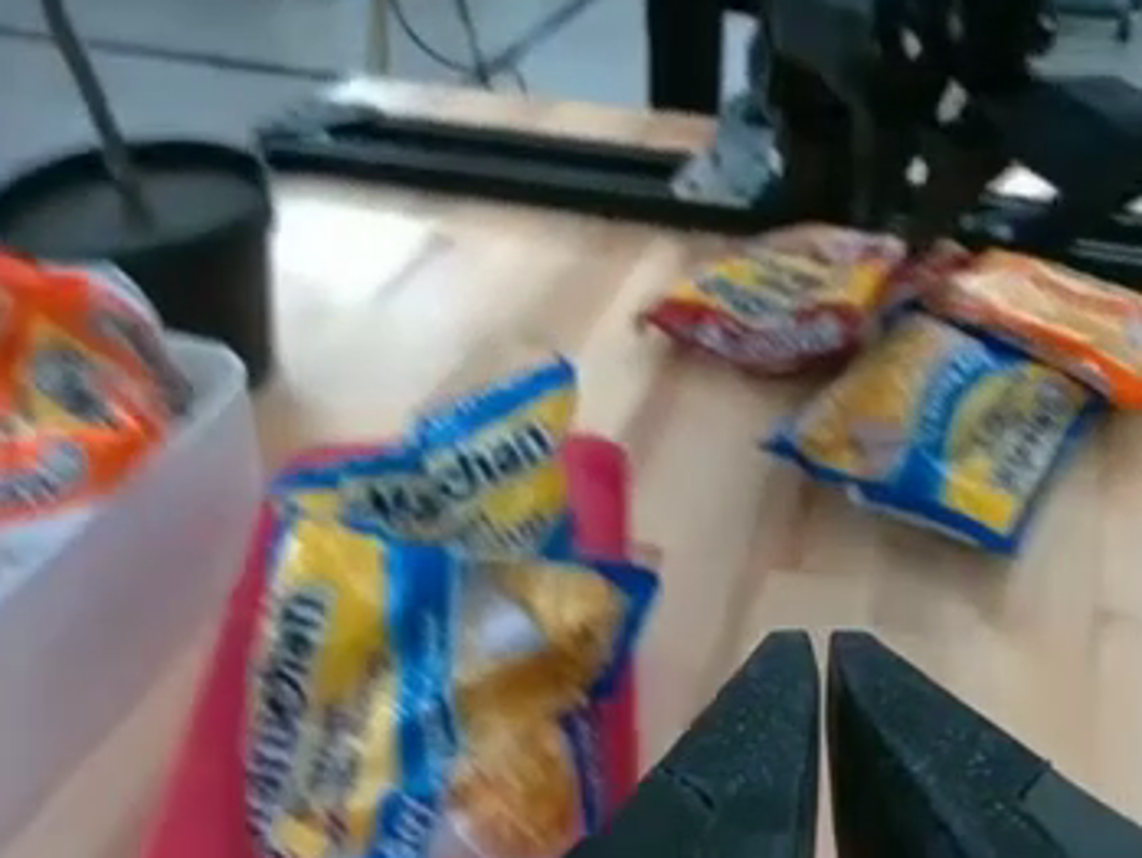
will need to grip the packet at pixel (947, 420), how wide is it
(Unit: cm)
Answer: 10.0 cm
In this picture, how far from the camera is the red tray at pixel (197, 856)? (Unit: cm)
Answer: 27.7 cm
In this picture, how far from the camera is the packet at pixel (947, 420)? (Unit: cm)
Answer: 47.6 cm
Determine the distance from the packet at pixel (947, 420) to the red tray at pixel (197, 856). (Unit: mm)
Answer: 335 mm
